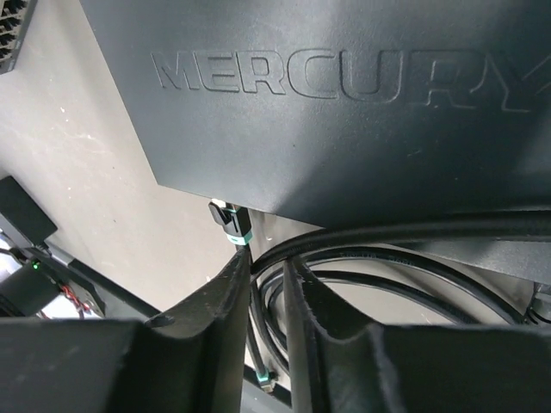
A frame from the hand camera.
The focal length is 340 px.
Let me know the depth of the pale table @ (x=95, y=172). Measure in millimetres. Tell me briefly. I'd estimate 232 millimetres.
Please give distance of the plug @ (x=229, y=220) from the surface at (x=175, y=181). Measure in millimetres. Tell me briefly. About 28 millimetres apart.
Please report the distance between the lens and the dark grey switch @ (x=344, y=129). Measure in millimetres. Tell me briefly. 85 millimetres.
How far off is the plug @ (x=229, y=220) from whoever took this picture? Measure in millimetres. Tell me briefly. I'd estimate 145 millimetres.
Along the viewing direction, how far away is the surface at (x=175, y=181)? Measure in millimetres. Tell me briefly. About 140 millimetres.
